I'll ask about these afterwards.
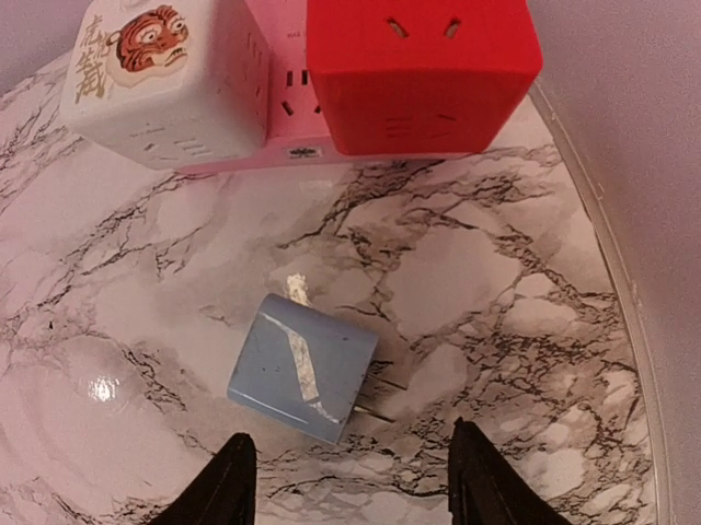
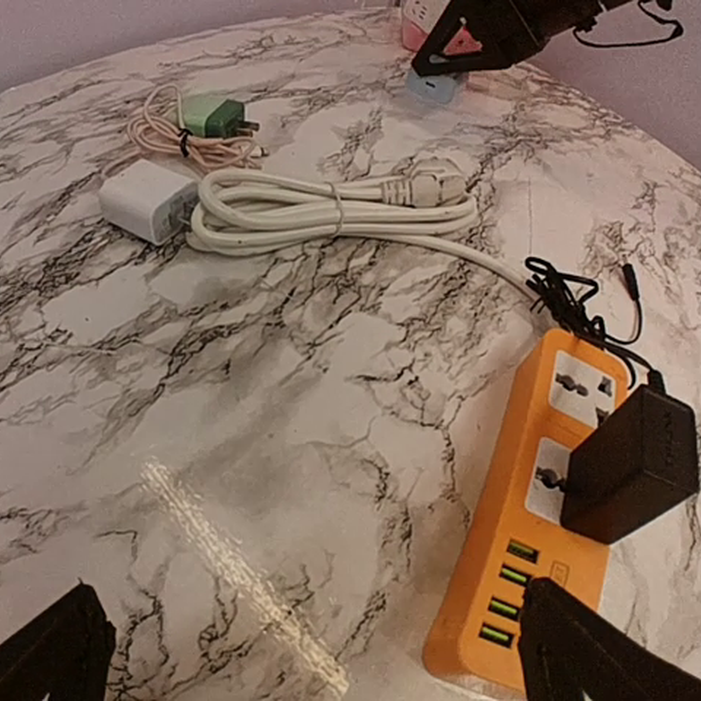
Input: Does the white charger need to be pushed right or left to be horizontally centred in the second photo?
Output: right
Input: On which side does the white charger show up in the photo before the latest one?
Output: left
